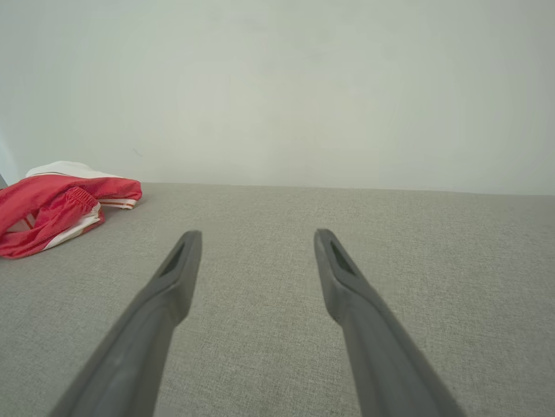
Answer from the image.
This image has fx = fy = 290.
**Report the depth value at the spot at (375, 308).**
roughly 74 mm

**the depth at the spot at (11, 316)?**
roughly 278 mm

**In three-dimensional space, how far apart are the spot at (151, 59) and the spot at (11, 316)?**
roughly 528 mm

